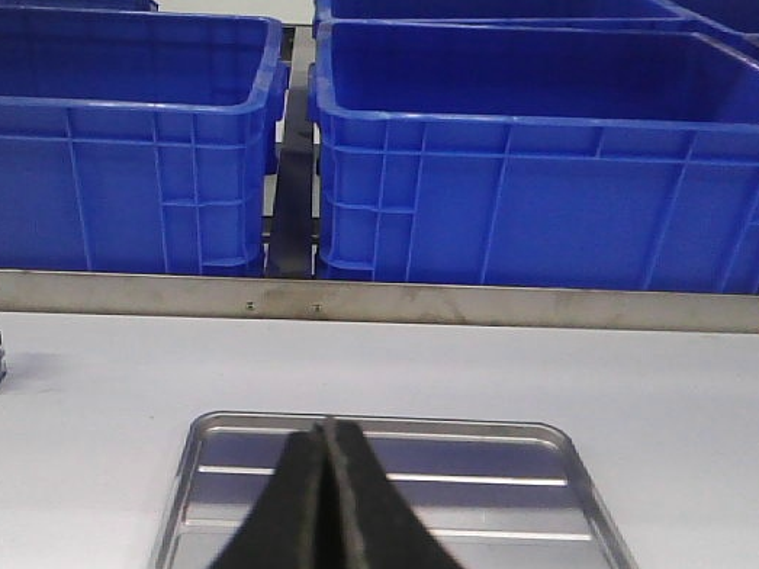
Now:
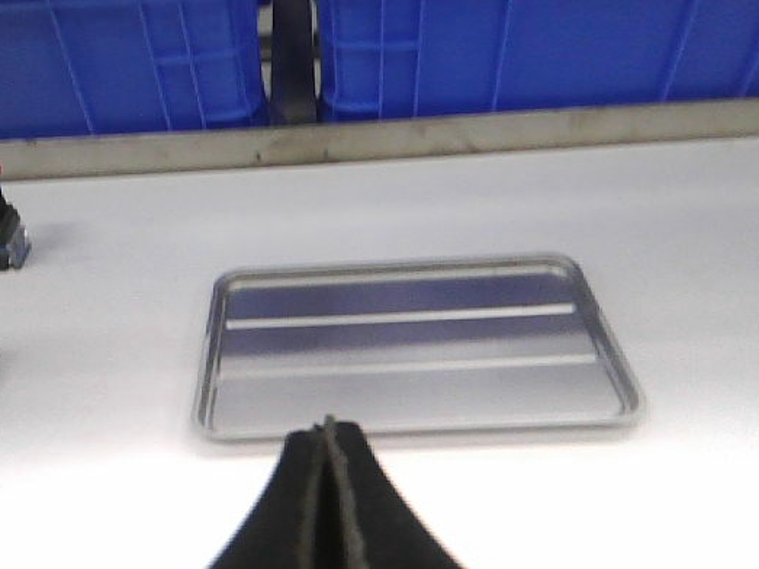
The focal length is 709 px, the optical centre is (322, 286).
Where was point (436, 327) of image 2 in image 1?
[421, 489]
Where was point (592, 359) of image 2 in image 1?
[588, 539]
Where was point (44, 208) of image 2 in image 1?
[27, 337]
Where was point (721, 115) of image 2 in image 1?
[703, 308]
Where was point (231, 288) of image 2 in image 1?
[208, 431]
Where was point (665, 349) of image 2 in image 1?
[662, 534]
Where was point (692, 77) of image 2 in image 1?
[674, 270]
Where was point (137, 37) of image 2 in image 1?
[148, 181]
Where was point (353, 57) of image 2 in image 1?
[351, 218]
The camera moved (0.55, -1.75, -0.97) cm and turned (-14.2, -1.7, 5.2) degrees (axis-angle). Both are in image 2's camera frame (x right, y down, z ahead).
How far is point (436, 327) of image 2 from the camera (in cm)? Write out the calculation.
In image 1: (421, 489)
Lens distortion: small
Without the rotation = (421, 489) rotated by (14.2, 1.7, -5.2) degrees = (448, 298)
Disparity in y = 298 − 327 = -29 px
Pixels from centre = 298 − 286 = 12 px
Depth = (focal length × move down − pixels from centre × move ahead) / disparity = (709 × (-1.75) − 12 × (-0.97)) / (-29) = (-1240.75 − (-11.64)) / (-29) = -1229.11 / (-29) = 42.4 cm
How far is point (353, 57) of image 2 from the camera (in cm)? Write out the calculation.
In image 1: (351, 218)
Lens distortion: small
Without the rotation = (351, 218) rotated by (14.2, 1.7, -5.2) degrees = (359, 29)
Disparity in y = 29 − 57 = -28 px
Pixels from centre = 29 − 286 = -257 px
Depth = (focal length × move down − pixels from centre × move ahead) / disparity = (709 × (-1.75) − (-257) × (-0.97)) / (-28) = (-1240.75 − 249.29) / (-28) = -1490.04 / (-28) = 53.2 cm
